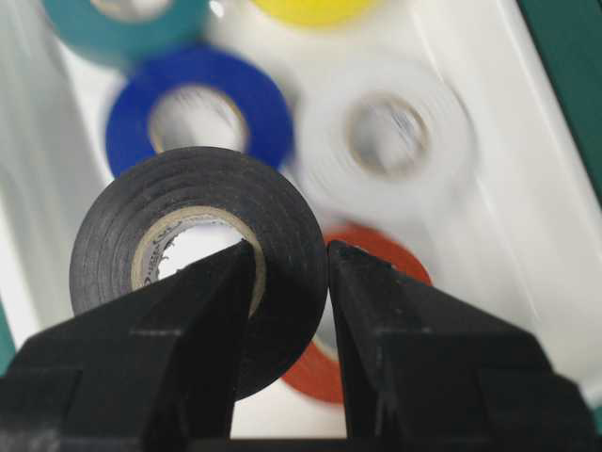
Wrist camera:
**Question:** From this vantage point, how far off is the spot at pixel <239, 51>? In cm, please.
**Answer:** Around 26.6 centimeters.

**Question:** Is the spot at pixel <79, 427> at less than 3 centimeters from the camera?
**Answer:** No

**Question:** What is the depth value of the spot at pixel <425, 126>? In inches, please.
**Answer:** That's 10.3 inches.

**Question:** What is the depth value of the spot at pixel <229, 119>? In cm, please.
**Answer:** The camera is 25.4 centimeters from the spot at pixel <229, 119>.

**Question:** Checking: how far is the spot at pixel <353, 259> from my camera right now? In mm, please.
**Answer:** Roughly 129 millimeters.

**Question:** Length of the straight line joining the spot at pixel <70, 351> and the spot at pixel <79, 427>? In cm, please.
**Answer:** Straight line: 1.0 centimeters.

